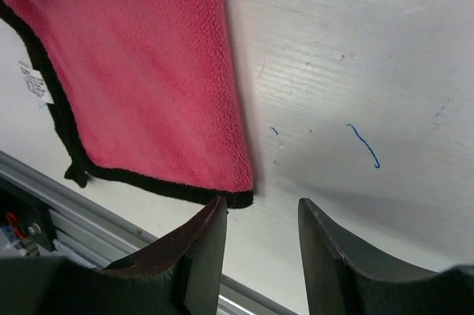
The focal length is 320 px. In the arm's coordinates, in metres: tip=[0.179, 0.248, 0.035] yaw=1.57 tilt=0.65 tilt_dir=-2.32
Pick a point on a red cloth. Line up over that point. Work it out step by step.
Red cloth: at (133, 38)
Going straight down, the gripper lands at: (285, 183)
Gap right in the image ≈ -0.078 m
Gap up in the image ≈ 0.071 m
Image right, in the arm's axes = (cos(yaw), sin(yaw)) = (cos(1.57), sin(1.57)) = (0.001, 1.000)
Image up, in the arm's axes = (-sin(yaw), cos(yaw)) = (-1.000, 0.001)
Move = gap right × image right + gap up × image up = -0.078 × (0.001, 1.000) + 0.071 × (-1.000, 0.001) = (-0.071, -0.078) m
Target = tip + move = (0.179, 0.248) + (-0.071, -0.078) = (0.108, 0.170) m
Distance to move = √((-0.071)² + (-0.078)²) = 0.105 m
Lined up to begin with (within 0.02 m)? 0.105 ≥ 0.02, so no
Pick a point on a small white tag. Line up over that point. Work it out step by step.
Small white tag: at (35, 81)
Going straight down, the gripper lands at: (285, 183)
Gap right in the image ≈ -0.175 m
Gap up in the image ≈ 0.042 m
Image right, in the arm's axes = (cos(yaw), sin(yaw)) = (cos(1.57), sin(1.57)) = (0.001, 1.000)
Image up, in the arm's axes = (-sin(yaw), cos(yaw)) = (-1.000, 0.001)
Move = gap right × image right + gap up × image up = -0.175 × (0.001, 1.000) + 0.042 × (-1.000, 0.001) = (-0.042, -0.175) m
Target = tip + move = (0.179, 0.248) + (-0.042, -0.175) = (0.137, 0.073) m
Distance to move = √((-0.042)² + (-0.175)²) = 0.180 m
Lined up to begin with (within 0.02 m)? 0.180 ≥ 0.02, so no
